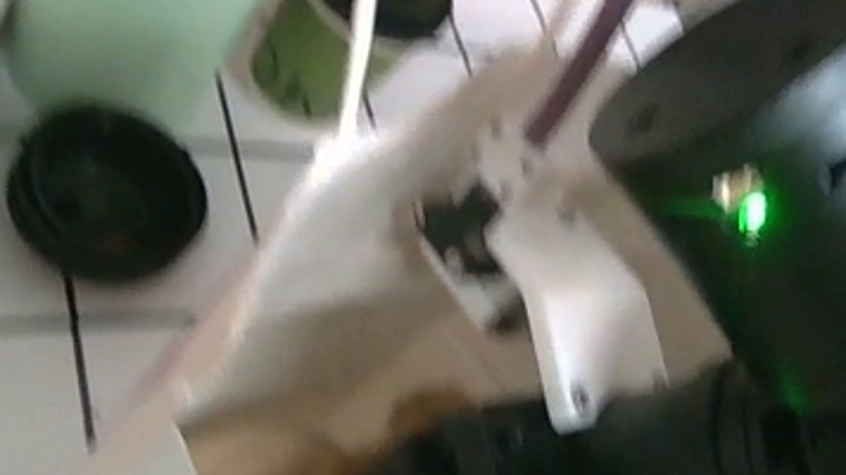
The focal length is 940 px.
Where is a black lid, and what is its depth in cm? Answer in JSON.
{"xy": [108, 193], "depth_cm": 44.1}
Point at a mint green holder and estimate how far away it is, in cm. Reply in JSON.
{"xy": [139, 1], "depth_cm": 40.0}
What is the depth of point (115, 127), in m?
0.446
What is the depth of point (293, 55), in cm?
49.8
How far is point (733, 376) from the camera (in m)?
0.202
